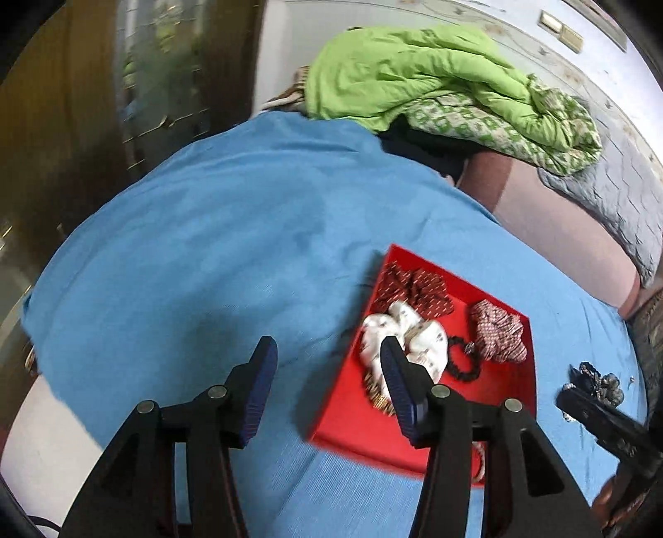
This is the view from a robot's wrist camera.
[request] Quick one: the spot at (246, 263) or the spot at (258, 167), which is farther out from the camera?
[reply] the spot at (258, 167)
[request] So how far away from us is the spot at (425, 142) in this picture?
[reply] 54.8 centimeters
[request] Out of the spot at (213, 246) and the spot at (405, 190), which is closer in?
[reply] the spot at (213, 246)
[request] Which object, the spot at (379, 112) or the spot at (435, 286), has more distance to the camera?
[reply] the spot at (379, 112)
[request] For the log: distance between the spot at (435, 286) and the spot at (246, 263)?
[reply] 21.5 centimeters
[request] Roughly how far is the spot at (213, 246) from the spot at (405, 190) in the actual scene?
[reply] 36.1 centimeters
